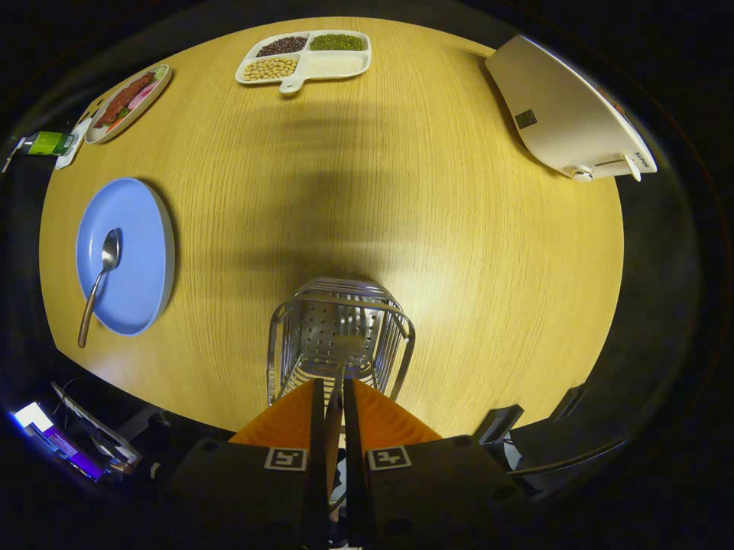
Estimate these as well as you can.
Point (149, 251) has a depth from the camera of 20 cm.
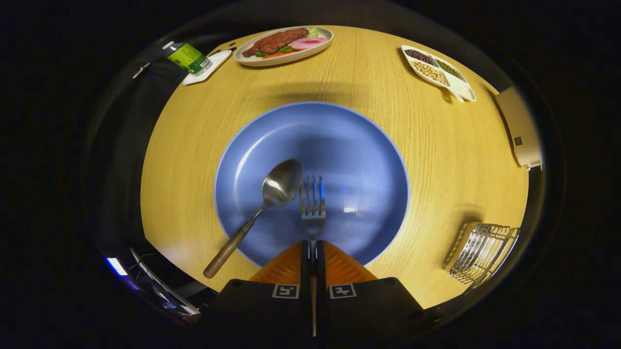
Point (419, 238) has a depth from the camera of 15 cm.
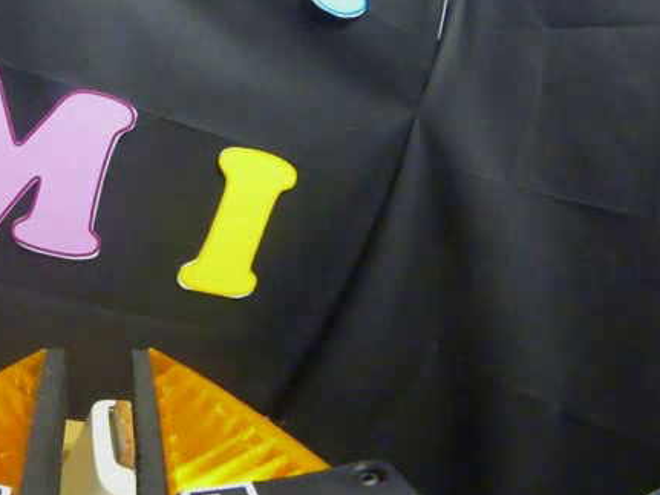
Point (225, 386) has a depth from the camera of 101 cm.
